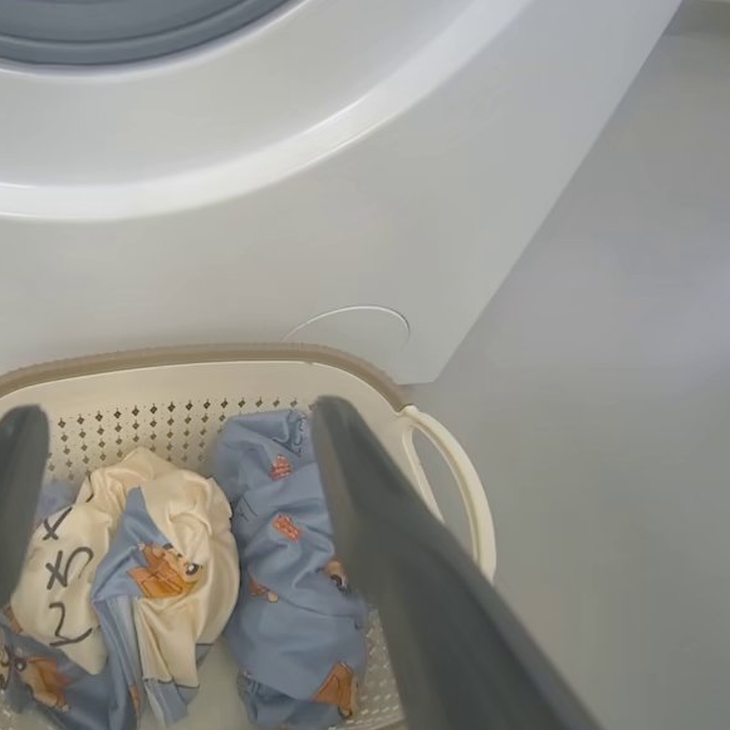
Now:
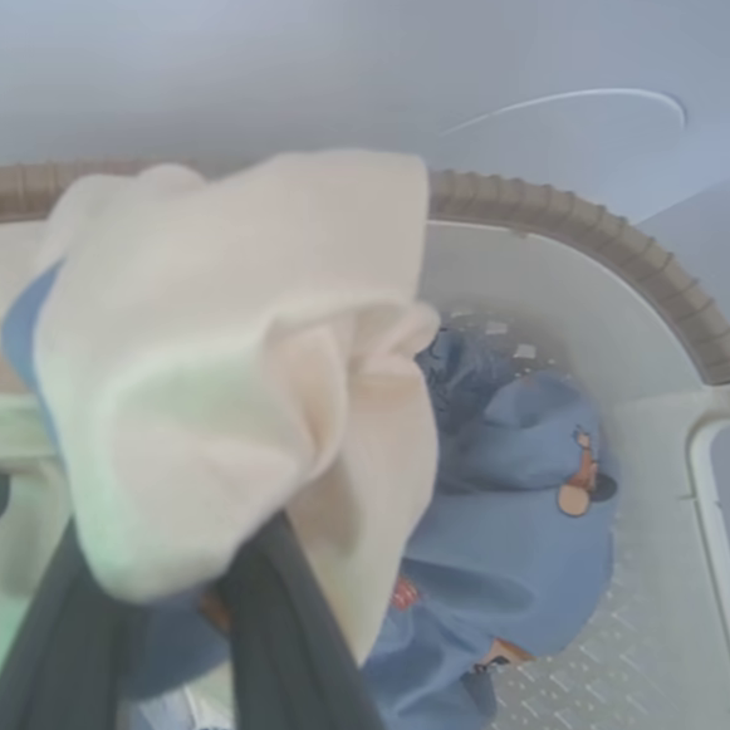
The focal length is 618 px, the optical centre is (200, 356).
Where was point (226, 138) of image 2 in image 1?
[190, 338]
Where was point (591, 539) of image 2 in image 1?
hidden
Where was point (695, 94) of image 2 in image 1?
[394, 302]
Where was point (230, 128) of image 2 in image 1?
[191, 333]
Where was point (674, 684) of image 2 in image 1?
hidden
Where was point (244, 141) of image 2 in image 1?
[198, 339]
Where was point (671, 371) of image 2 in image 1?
[385, 409]
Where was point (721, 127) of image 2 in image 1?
[424, 315]
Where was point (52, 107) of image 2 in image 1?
[118, 328]
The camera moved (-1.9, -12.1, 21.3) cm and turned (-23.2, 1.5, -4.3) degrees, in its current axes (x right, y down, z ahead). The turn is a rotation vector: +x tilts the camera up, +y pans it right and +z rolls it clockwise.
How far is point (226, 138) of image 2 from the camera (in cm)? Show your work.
In image 1: (190, 338)
Lens distortion: small
Without the rotation = (190, 338) rotated by (23.2, -1.5, 4.3) degrees = (183, 68)
Shift in y = 68 - 138 = -70 px
Pixels from centre = 68 - 356 = -288 px
Depth = (focal length * move down - pixels from centre * move ahead) / shift = (618 * (-12.1) - (-288) * 21.3) / (-70) = (-7477.8 - (-6134.4)) / (-70) = -1343.4 / (-70) = 19.2 cm
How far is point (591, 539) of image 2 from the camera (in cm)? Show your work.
In image 1: hidden, so can't triangulate
Estimated depth ≈ 16.1 cm
